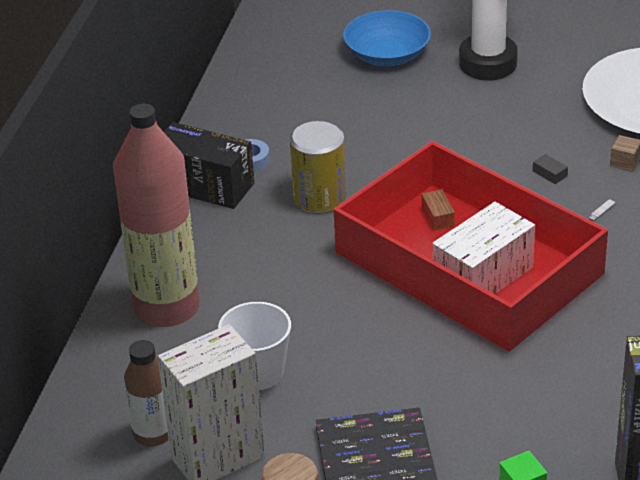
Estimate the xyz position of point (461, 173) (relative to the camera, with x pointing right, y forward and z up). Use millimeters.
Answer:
(195, 2453, 91)

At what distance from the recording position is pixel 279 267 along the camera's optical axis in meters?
2.39

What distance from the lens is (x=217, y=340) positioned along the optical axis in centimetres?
203.4

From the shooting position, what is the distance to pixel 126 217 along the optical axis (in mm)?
2210

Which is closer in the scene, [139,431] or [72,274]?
[139,431]

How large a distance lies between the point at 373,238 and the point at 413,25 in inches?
22.52

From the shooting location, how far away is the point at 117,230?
265.4 centimetres

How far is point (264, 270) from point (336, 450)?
360mm

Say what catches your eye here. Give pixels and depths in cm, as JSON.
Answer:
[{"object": "bottle", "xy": [145, 395], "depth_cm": 209.0}, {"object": "box", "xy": [212, 404], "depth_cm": 202.2}]

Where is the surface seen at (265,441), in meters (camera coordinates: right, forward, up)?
(-0.065, 2.143, -0.242)

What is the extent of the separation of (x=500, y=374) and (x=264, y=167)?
534 mm

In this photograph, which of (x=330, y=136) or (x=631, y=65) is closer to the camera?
(x=330, y=136)

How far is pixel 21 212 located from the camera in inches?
89.38

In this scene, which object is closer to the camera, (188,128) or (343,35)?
(188,128)

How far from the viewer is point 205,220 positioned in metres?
2.48

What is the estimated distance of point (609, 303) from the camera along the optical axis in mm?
2310

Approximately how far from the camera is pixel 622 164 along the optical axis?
8.270ft

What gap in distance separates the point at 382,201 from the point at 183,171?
0.35 metres
